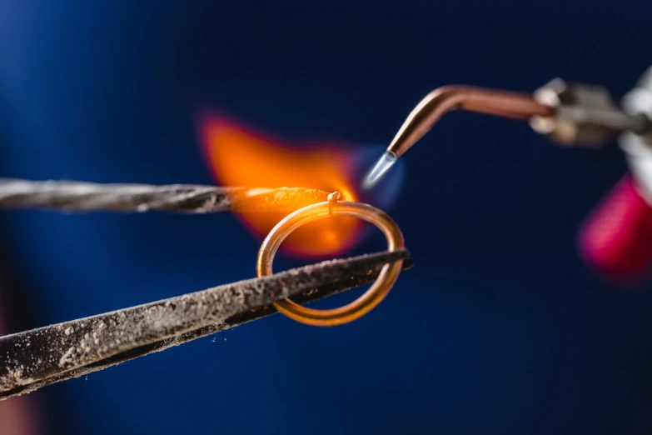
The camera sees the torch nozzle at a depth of 2 inches.
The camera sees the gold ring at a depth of 3 inches.
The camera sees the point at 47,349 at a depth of 3 inches.
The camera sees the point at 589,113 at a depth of 2 inches.
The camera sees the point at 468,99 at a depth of 2 inches.
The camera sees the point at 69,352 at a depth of 3 inches.
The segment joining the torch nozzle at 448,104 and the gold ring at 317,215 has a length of 1 inch.
